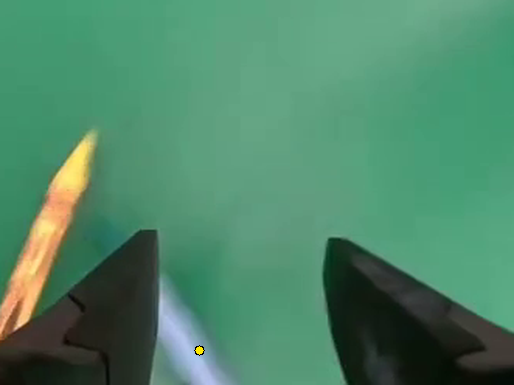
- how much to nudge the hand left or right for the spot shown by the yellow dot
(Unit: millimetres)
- Left 10 mm.
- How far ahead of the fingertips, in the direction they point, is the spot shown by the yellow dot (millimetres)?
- Roughly 57 mm.
